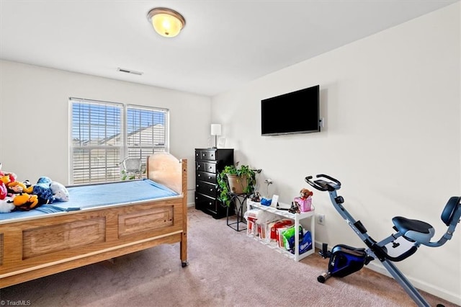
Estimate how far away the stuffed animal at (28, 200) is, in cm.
163.9
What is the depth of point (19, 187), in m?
1.787
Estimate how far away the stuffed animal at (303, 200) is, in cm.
253.3
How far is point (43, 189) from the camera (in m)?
1.828
